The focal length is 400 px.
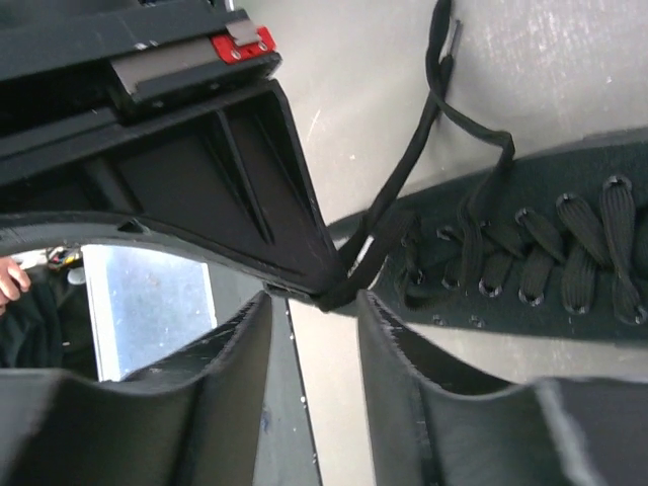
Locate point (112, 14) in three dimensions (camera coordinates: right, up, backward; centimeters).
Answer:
(-5.2, 5.7, -9.6)

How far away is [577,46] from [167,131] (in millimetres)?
190

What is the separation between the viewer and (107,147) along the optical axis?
3.97 inches

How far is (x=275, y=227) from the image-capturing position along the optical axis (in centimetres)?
14.1

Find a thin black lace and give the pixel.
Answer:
(398, 175)

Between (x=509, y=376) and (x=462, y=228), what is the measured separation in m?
0.10

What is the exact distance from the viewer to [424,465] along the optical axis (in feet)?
0.21

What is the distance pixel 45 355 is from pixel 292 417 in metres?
0.85

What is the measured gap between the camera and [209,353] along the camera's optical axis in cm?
8.8

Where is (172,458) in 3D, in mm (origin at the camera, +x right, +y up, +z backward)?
(-22, -31, -57)

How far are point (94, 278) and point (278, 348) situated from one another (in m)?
0.52

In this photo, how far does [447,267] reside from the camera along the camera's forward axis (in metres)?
0.17

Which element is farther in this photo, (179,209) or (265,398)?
(265,398)

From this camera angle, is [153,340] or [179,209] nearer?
[179,209]

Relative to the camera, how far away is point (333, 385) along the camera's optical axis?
0.32 metres

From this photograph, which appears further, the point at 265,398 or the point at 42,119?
the point at 265,398

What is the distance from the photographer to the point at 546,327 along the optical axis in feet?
0.54

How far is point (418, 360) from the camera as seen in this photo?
0.09 m
